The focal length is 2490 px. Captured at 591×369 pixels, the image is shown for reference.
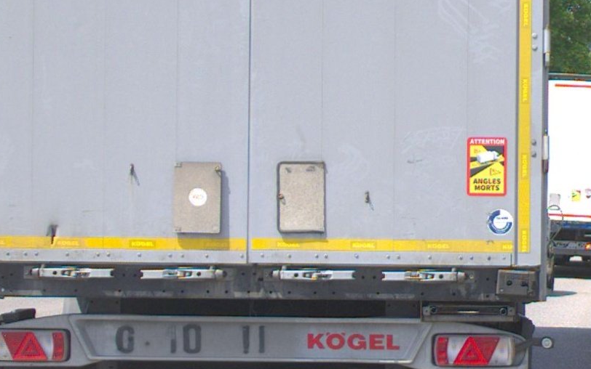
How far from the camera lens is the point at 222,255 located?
10608mm

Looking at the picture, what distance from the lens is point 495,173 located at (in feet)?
34.5

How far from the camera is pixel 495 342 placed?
10639 mm

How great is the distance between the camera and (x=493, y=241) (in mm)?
10495

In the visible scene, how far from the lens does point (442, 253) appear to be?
34.4 ft

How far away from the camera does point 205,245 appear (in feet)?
34.8
